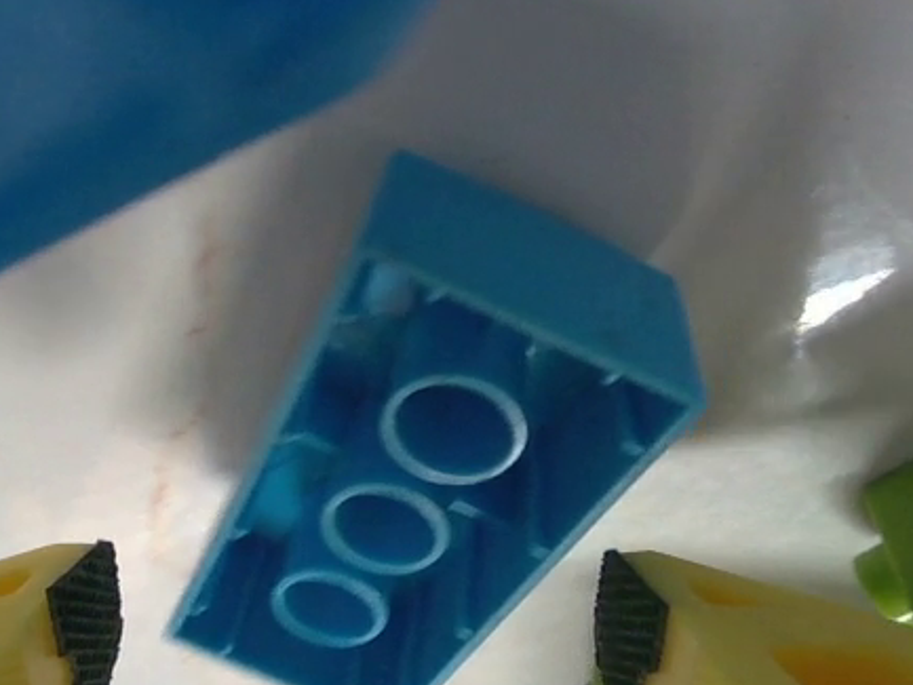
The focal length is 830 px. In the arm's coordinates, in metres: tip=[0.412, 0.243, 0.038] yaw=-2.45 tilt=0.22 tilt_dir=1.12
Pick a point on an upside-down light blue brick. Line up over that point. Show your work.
Upside-down light blue brick: pixel (445, 439)
Where the gripper would land: (360, 587)
Offset right in the picture ≈ 0.008 m
Offset up in the picture ≈ 0.022 m
Picture right, in the arm's axes = (cos(yaw), sin(yaw)) = (cos(-2.45), sin(-2.45)) = (-0.770, -0.638)
Picture up, in the arm's axes = (-sin(yaw), cos(yaw)) = (0.638, -0.770)
Move = offset right × picture right + offset up × picture up = 0.008 × (-0.770, -0.638) + 0.022 × (0.638, -0.770) = (0.008, -0.022) m
Goal = tip + move = (0.412, 0.243) + (0.008, -0.022) = (0.420, 0.221) m
Distance to move = √(0.008² + (-0.022)²) = 0.023 m
Already lined up (within 0.02 m)? 0.023 ≥ 0.02, so no
